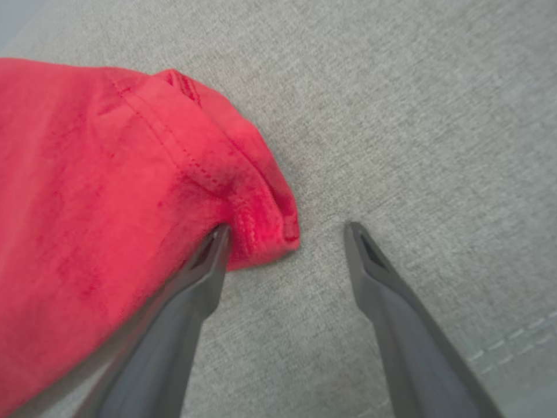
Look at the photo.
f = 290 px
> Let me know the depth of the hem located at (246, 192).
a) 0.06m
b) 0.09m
b
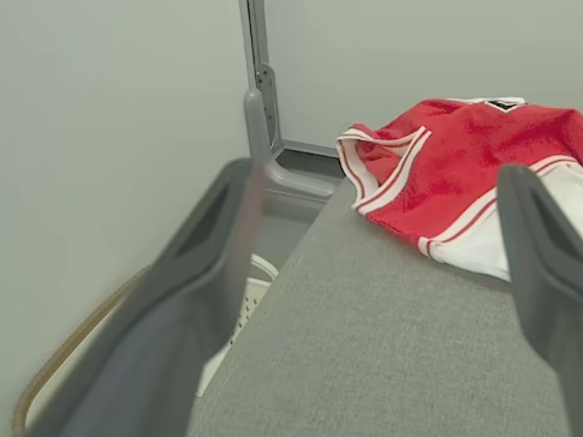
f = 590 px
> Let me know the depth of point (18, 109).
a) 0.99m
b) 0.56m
b
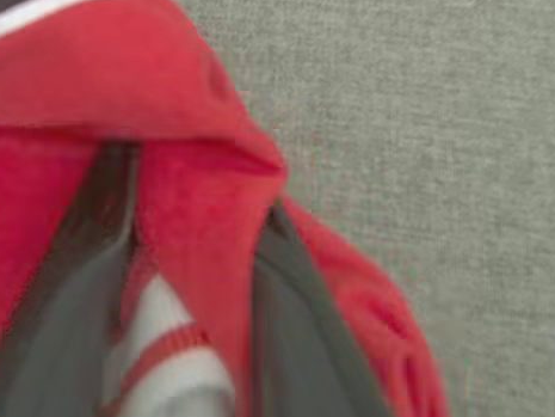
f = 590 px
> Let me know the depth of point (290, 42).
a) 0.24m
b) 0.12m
b
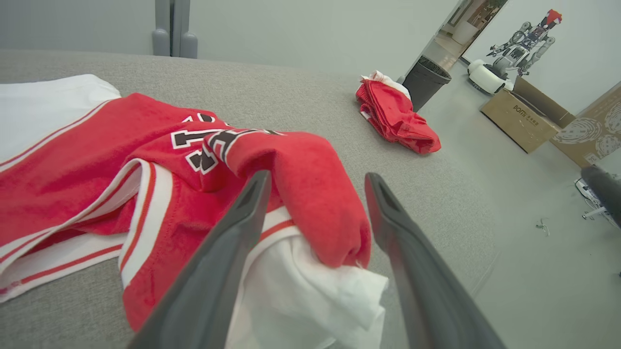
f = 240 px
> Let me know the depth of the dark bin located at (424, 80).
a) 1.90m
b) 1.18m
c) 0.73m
b
